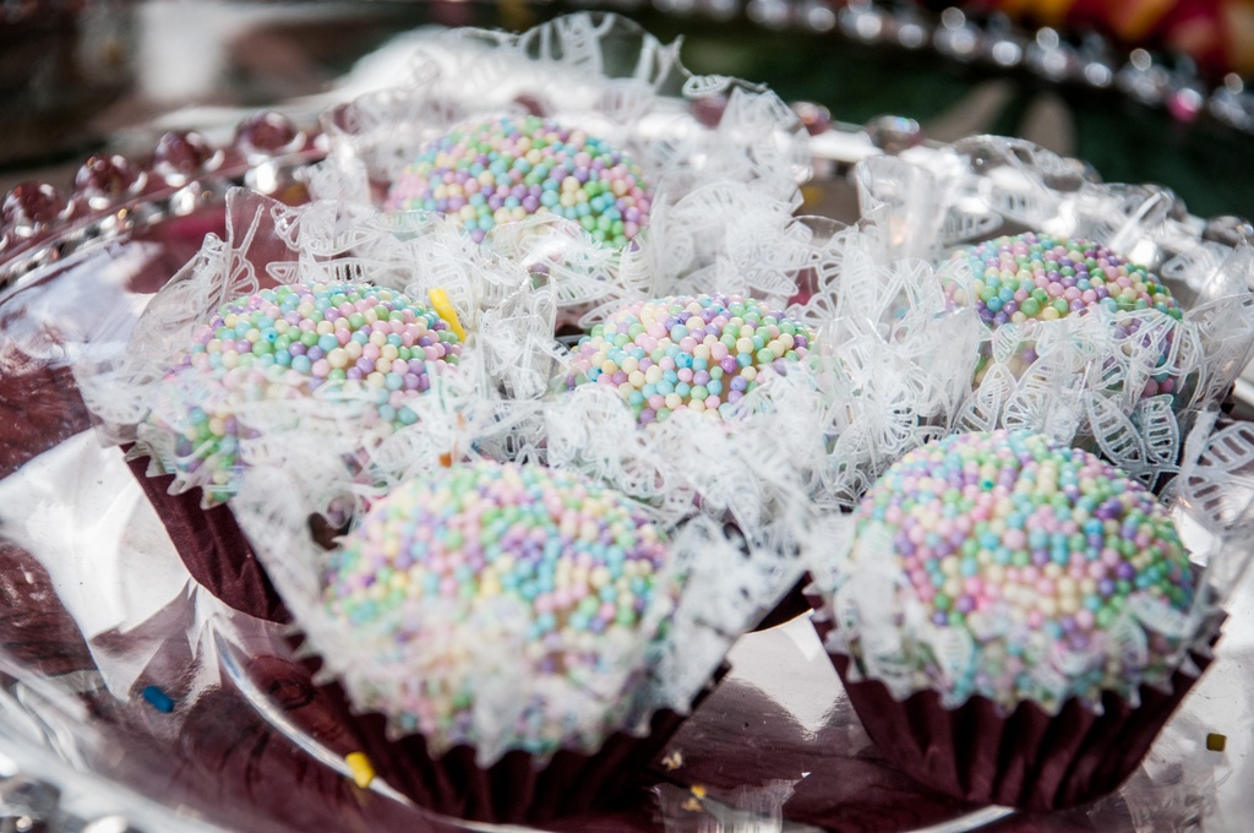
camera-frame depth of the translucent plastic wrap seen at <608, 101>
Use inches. 9.9
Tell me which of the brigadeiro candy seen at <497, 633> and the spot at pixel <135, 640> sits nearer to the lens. brigadeiro candy seen at <497, 633>
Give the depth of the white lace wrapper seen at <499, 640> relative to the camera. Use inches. 6.0
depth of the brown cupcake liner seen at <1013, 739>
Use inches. 6.5
